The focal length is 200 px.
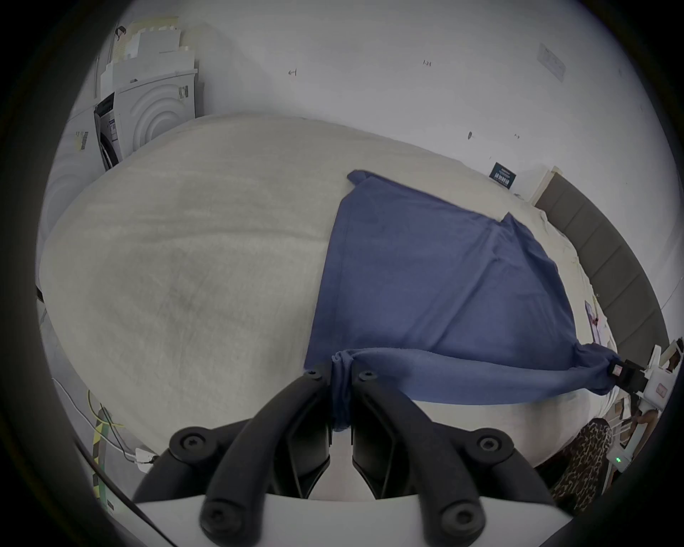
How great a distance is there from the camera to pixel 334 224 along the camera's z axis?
27.5 cm

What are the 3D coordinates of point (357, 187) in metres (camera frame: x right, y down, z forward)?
(0.026, -0.149, 0.327)

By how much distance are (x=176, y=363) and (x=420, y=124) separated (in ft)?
3.963

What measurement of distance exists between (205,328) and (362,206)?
10.86 inches

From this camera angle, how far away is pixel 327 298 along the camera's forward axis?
20.5 cm

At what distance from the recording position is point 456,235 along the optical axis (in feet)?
1.083

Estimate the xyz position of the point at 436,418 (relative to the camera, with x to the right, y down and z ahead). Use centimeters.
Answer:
(9.1, 14.0, 14.9)

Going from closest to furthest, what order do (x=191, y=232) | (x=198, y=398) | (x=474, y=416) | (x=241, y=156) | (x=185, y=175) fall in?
(x=198, y=398) → (x=474, y=416) → (x=191, y=232) → (x=185, y=175) → (x=241, y=156)

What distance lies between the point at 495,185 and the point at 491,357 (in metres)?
1.019

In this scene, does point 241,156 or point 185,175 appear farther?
point 241,156

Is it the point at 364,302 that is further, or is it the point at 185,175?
the point at 185,175

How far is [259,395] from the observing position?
13.6cm

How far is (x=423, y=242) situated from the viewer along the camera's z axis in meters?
0.294

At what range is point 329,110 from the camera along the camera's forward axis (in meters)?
0.820

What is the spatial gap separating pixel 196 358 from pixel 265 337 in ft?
0.229

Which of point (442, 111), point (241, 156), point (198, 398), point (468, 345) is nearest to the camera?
point (198, 398)

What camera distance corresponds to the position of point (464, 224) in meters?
0.364

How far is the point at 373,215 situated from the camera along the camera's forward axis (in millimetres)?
307

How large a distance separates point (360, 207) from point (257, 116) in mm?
883

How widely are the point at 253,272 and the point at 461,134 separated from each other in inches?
46.30

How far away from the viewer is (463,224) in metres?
0.363

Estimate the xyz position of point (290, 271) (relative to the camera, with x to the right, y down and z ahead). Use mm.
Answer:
(-57, -3, 216)
